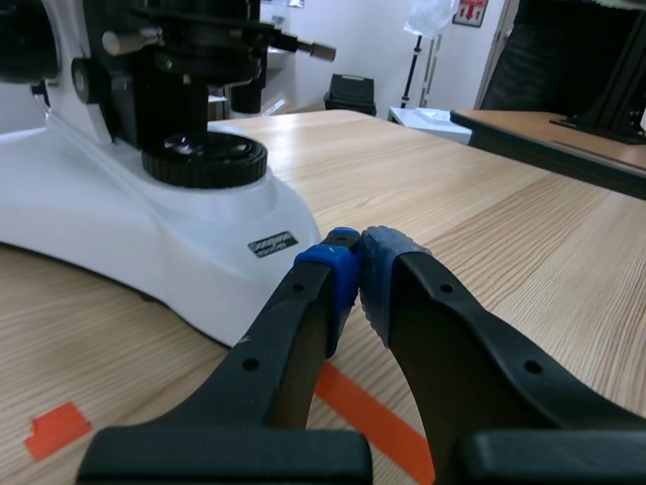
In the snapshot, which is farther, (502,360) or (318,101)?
(318,101)

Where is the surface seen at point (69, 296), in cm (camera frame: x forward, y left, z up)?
(22.3, 14.6, -2.7)

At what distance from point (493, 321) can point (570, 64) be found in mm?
1387

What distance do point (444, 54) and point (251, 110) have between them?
8.647ft

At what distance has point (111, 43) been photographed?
0.133 m

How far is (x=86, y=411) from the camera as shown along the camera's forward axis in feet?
0.537

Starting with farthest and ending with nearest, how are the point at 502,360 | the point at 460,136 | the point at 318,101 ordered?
the point at 318,101 > the point at 460,136 > the point at 502,360

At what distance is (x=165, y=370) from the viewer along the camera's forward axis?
0.187 meters

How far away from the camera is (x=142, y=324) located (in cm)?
21.1

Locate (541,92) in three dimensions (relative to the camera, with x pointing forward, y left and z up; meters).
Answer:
(1.227, -0.671, 0.491)

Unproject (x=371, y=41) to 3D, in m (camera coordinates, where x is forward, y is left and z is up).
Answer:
(2.453, -0.282, 1.292)

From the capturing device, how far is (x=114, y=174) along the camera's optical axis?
209mm

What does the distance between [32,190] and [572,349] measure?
32.5 centimetres

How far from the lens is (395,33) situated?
2448mm

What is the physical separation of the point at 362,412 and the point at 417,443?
27mm

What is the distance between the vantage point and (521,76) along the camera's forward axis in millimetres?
1262

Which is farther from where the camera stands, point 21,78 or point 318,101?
point 318,101

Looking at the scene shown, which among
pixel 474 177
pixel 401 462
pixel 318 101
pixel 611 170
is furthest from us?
pixel 318 101

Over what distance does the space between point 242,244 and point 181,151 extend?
0.059 meters

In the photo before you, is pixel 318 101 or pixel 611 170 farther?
pixel 318 101

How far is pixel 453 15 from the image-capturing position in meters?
2.396

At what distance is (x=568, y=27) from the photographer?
112.1 cm

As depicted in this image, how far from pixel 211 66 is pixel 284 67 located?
239.4 centimetres
